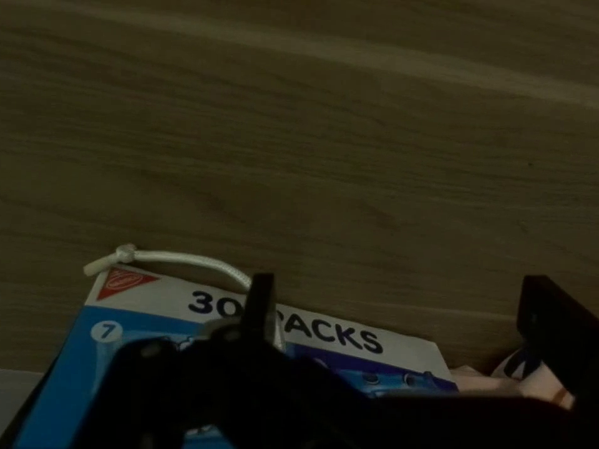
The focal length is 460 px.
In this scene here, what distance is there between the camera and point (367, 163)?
26.1 cm

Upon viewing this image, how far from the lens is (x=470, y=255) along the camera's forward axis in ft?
0.988

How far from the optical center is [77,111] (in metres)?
0.239

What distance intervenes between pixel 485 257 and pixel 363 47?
0.163 meters

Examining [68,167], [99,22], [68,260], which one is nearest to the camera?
[99,22]

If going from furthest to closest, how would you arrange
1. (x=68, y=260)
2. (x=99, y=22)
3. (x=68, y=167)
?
(x=68, y=260) > (x=68, y=167) > (x=99, y=22)

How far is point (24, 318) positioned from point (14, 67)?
17.1 cm

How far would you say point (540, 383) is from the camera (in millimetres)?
309

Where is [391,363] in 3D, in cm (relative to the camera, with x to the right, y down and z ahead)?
(6.2, 9.4, 30.6)

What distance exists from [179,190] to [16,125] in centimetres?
8.7

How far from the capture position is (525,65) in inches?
9.23

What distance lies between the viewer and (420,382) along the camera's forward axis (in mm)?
300

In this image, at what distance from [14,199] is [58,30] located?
103 mm

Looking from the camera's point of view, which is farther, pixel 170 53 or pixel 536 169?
pixel 536 169

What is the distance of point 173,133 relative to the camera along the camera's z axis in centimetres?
24.7

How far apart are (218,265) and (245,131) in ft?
0.287

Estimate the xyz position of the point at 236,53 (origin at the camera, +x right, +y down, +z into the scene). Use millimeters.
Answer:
(-31, -84, 226)

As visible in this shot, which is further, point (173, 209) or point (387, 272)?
point (387, 272)

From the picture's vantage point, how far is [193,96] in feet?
0.777

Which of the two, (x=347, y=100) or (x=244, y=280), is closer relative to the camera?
(x=347, y=100)

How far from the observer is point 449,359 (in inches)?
14.05

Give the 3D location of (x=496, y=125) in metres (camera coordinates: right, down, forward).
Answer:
(0.109, -0.055, 0.252)

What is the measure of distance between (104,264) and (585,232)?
1.009 feet
